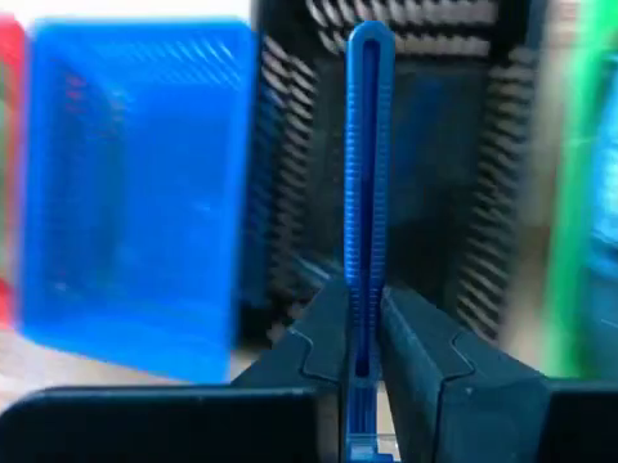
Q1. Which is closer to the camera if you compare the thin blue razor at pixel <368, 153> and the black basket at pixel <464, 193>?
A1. the thin blue razor

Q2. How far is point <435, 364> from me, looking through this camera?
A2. approximately 6.2 cm

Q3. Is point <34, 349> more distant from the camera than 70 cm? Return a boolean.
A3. false

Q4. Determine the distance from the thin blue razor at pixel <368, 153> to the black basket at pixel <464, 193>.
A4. approximately 12.4 cm

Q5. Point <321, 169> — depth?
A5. approximately 22.2 cm

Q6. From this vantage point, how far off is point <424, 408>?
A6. approximately 6.7 cm

